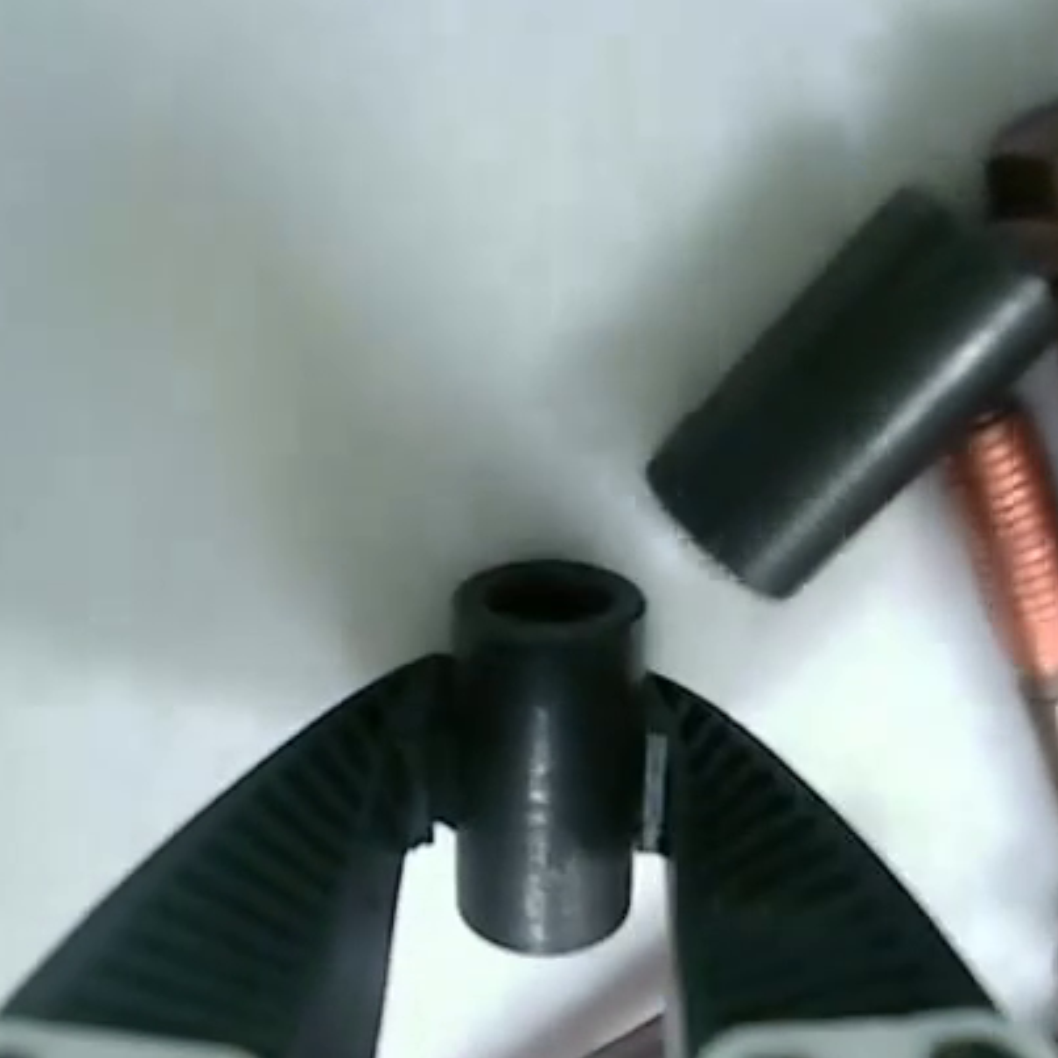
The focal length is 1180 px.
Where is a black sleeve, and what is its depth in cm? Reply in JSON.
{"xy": [547, 867], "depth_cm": 11.5}
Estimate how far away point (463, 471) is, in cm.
11.2
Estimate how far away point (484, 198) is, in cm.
10.2
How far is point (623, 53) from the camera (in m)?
0.097
